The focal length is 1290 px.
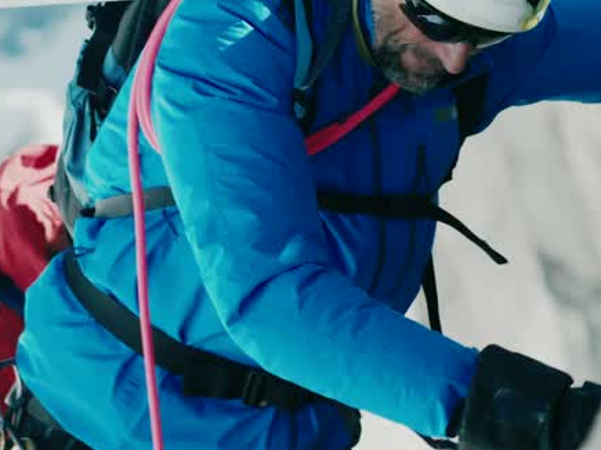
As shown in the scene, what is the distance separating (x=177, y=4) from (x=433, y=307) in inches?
41.1

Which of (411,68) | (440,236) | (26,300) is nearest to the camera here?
(411,68)

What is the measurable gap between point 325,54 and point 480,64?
544 mm

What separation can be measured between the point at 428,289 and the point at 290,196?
0.93 metres

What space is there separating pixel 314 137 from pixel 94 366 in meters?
0.88

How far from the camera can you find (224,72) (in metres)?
2.65

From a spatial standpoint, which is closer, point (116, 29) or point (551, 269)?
point (116, 29)

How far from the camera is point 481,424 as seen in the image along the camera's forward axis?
7.42ft

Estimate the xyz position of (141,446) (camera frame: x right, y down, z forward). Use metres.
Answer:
(-0.41, 0.56, 3.30)

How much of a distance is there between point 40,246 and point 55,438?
1.47m

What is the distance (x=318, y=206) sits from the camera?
2995mm

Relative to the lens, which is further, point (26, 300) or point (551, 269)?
point (551, 269)

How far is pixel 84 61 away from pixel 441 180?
99 centimetres

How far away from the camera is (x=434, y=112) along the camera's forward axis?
3.15 m

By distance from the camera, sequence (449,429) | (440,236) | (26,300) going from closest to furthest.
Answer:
(449,429) < (26,300) < (440,236)

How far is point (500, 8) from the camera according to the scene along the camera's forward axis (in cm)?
281

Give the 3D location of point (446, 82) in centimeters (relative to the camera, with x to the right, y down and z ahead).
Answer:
(35, -34, 308)

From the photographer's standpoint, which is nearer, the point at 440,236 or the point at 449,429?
the point at 449,429

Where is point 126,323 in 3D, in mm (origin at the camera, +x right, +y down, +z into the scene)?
(-434, 245, 3198)

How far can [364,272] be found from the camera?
3079 millimetres

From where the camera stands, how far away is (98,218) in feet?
10.7

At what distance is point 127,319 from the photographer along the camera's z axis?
3.20m

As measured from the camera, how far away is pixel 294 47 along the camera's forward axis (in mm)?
2829
